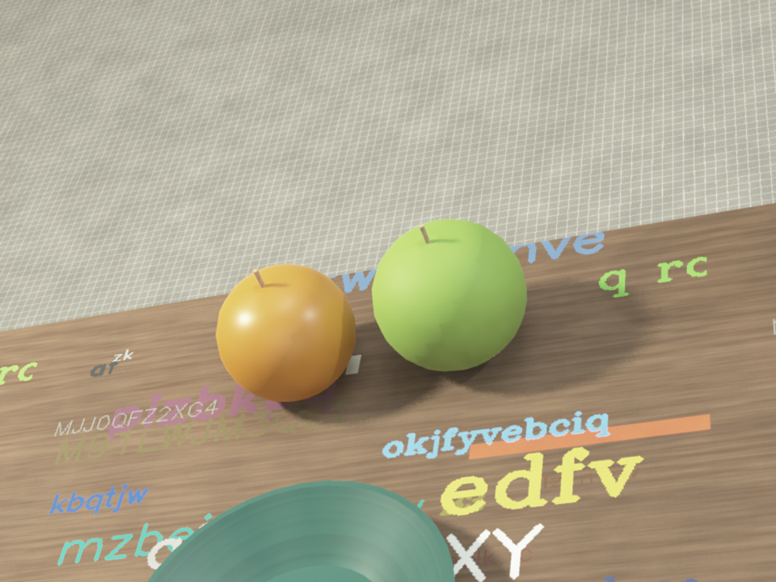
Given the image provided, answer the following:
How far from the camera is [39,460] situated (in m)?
0.822

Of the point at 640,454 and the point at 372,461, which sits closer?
the point at 640,454

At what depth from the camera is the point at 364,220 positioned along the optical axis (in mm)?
2048

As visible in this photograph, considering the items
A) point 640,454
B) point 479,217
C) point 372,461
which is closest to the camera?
point 640,454

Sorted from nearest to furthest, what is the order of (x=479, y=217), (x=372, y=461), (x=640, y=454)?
(x=640, y=454), (x=372, y=461), (x=479, y=217)

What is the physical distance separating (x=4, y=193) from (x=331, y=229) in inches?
23.58

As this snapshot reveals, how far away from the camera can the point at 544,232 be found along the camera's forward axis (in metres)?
1.913

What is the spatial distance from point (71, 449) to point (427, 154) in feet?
4.369

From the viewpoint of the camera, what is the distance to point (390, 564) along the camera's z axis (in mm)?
681

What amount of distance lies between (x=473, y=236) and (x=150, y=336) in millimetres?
216

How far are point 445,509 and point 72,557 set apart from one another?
18.4 centimetres

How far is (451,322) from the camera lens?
2.383 feet

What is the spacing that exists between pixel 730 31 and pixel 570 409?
1.467 metres

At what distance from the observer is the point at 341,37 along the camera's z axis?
240.6cm

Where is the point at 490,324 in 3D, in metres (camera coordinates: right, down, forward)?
(0.046, 0.015, 0.732)

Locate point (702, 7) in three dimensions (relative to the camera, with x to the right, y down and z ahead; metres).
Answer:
(0.419, -0.377, 2.155)

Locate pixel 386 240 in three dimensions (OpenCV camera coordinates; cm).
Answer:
(-0.2, -6.2, 200.1)

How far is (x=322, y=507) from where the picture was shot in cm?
70.8

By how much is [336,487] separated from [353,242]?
132.1 centimetres

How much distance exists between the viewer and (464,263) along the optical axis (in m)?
0.729

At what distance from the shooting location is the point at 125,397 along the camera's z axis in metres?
0.837

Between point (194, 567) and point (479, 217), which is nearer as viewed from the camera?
point (194, 567)

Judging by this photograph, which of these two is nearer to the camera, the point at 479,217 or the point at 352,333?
the point at 352,333
